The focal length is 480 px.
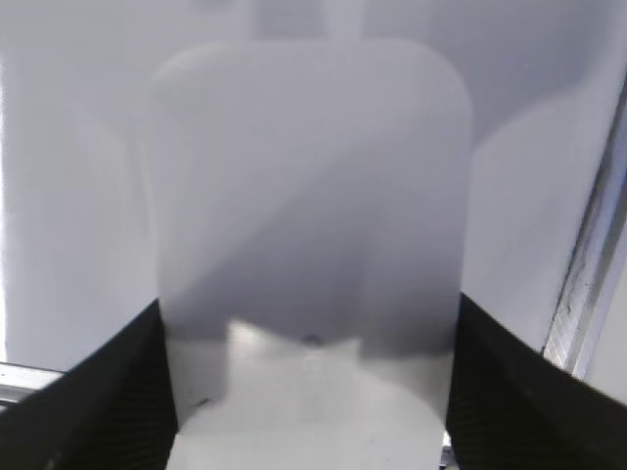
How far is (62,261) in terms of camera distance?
196mm

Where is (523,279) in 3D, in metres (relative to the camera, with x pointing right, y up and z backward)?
(0.083, -0.025, -0.193)

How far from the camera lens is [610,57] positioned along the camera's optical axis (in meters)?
0.16

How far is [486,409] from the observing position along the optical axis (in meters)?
0.09

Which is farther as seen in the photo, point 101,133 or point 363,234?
point 101,133

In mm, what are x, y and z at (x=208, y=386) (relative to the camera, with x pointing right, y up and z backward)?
(-24, -38, -109)

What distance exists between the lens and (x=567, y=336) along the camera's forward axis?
0.663 feet

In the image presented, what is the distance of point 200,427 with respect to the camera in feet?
0.36

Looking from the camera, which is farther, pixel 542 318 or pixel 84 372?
pixel 542 318

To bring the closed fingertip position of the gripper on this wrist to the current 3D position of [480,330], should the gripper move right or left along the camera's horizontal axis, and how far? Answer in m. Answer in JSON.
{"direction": "right", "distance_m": 0.033}

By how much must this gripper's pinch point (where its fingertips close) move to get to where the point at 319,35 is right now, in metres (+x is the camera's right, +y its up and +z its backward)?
(0.003, 0.089, -0.047)

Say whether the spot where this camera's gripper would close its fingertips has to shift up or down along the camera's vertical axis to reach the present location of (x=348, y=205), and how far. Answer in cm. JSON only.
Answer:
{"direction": "up", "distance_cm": 2.8}

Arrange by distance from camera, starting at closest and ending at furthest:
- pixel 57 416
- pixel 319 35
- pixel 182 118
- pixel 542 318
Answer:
pixel 57 416 → pixel 182 118 → pixel 319 35 → pixel 542 318

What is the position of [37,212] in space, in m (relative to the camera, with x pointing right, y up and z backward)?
(-0.109, 0.002, -0.190)

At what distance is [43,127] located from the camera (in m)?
0.18

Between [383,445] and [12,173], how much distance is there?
0.17 metres

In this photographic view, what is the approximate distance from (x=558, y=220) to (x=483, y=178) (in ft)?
0.11

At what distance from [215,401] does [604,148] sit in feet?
0.52

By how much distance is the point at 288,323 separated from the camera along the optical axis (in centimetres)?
10.7

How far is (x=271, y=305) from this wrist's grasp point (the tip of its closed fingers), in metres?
0.02

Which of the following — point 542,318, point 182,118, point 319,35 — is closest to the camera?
point 182,118

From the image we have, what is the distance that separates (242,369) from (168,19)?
0.408 feet

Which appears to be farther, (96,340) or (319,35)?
(96,340)

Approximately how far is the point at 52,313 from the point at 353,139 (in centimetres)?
16.8

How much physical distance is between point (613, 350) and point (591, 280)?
4.1 centimetres

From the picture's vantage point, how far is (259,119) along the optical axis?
0.10 meters

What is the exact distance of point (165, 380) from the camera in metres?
0.10
